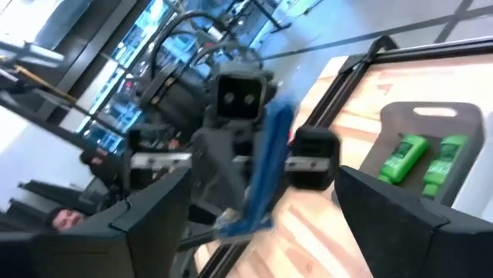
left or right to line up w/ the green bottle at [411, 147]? right
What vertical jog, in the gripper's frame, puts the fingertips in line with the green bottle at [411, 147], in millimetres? down 96 mm
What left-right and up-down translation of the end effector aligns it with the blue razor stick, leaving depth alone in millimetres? left 5 mm; down 39 mm
